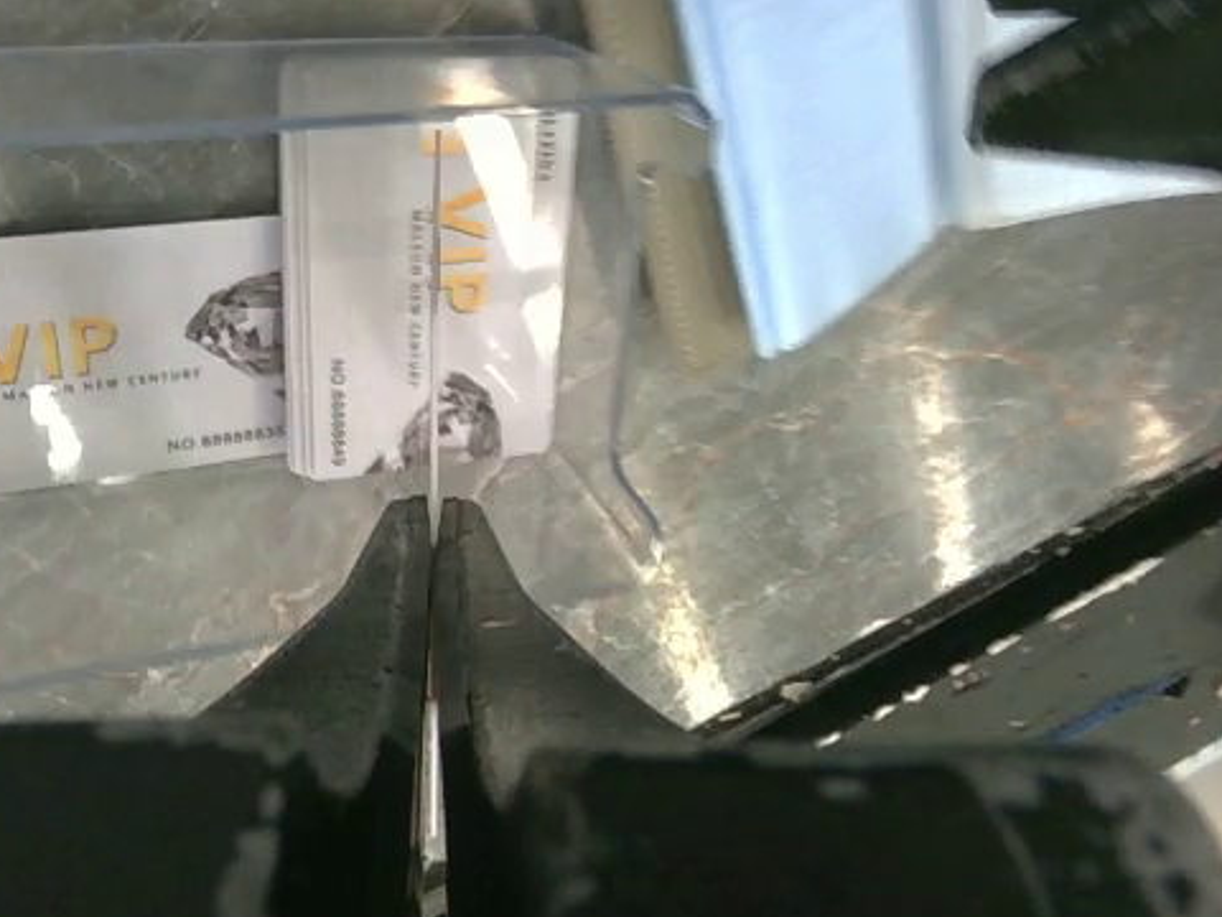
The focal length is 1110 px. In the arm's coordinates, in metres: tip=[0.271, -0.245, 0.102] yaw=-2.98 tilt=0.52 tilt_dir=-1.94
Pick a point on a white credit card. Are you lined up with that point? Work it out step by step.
White credit card: pixel (62, 357)
Spot straight below the gripper: (311, 293)
Error right in the image: about -0.051 m
Error up in the image: about -0.008 m
Image right, in the arm's axes = (cos(yaw), sin(yaw)) = (cos(-2.98), sin(-2.98)) = (-0.987, -0.161)
Image up, in the arm's axes = (-sin(yaw), cos(yaw)) = (0.161, -0.987)
Move = error right * image right + error up * image up = -0.051 * (-0.987, -0.161) + (-0.008) * (0.161, -0.987) = (0.049, 0.016) m
Target = tip + move = (0.271, -0.245) + (0.049, 0.016) = (0.320, -0.229) m
Length of the move = sqrt(0.049^2 + 0.016^2) = 0.052 m
Lined up (within 0.02 m)? 0.052 >= 0.02, so no
